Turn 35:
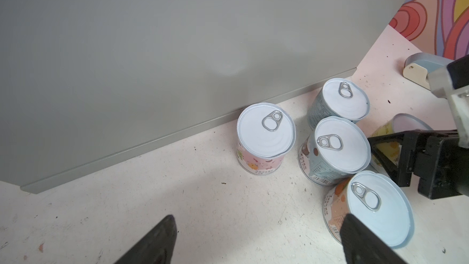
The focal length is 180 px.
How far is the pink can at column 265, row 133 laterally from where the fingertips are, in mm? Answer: right 11 millimetres
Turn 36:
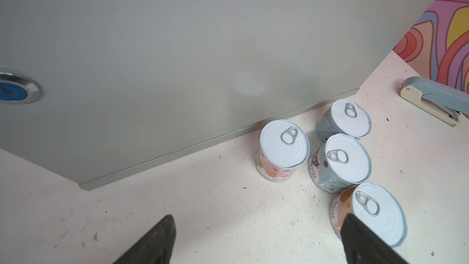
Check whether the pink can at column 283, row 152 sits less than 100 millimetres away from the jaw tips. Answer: no
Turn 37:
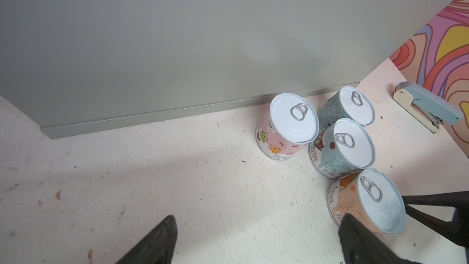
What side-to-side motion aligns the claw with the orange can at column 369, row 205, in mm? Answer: right 140 millimetres
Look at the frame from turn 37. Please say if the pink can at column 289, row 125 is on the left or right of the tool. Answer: right
